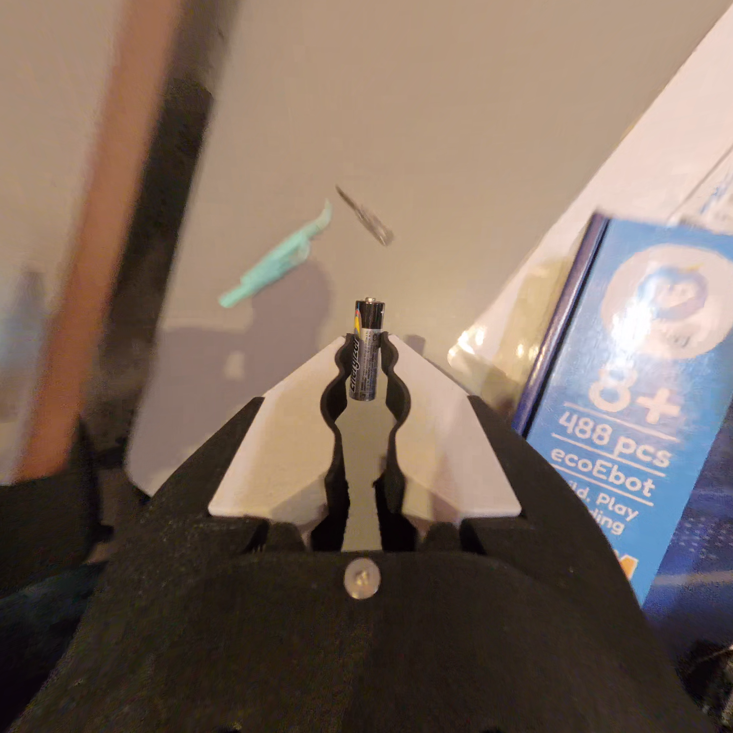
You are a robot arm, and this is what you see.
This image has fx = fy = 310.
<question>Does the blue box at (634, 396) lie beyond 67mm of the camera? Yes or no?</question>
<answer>yes</answer>
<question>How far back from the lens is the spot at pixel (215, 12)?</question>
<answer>approximately 283mm</answer>
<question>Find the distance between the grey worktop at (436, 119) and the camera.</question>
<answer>approximately 214mm</answer>
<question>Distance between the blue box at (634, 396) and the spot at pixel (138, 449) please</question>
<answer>approximately 397mm</answer>
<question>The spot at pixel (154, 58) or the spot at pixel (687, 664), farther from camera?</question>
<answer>the spot at pixel (154, 58)</answer>
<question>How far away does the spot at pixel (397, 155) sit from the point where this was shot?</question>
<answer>approximately 223mm</answer>
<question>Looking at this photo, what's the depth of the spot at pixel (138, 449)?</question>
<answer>approximately 313mm</answer>
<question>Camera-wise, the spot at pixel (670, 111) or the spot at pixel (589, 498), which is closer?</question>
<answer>the spot at pixel (589, 498)</answer>
